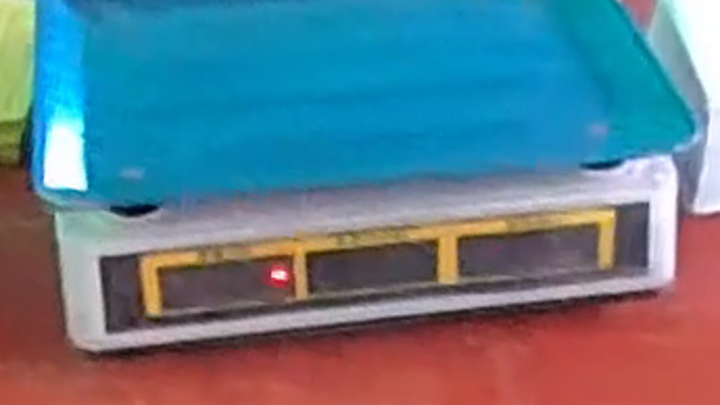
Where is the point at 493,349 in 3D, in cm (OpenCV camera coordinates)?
(6.9, 7.6, 68.2)

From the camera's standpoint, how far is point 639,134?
27.18 inches

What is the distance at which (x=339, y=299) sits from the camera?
66.6 centimetres

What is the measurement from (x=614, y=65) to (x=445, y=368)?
189 millimetres

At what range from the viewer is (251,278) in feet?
2.147

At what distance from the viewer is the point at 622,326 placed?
69.3cm

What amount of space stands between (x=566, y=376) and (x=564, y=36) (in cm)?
19.4

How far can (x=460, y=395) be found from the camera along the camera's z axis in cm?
66.0

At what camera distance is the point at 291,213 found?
66.2 centimetres

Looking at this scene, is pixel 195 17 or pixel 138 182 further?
pixel 195 17

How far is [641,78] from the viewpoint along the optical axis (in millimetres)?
710

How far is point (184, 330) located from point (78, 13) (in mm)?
193

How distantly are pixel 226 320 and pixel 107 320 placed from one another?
58mm

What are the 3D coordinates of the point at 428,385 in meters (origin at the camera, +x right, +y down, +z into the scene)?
(0.035, 0.092, 0.663)

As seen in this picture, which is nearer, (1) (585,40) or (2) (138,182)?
(2) (138,182)

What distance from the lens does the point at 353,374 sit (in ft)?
2.197

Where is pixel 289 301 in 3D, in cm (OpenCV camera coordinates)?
(-3.5, 5.0, 66.2)

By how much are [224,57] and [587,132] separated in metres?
0.197

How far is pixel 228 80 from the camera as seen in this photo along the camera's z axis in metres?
0.705

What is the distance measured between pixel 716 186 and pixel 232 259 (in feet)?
0.971
